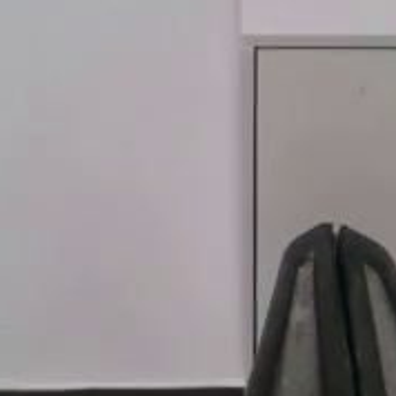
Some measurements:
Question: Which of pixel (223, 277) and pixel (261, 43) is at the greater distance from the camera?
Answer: pixel (223, 277)

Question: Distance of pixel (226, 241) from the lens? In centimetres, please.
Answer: 106.6

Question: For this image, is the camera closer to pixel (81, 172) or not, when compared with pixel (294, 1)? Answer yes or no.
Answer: No.

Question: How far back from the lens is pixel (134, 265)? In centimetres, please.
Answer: 111.7

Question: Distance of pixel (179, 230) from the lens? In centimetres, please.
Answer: 107.7

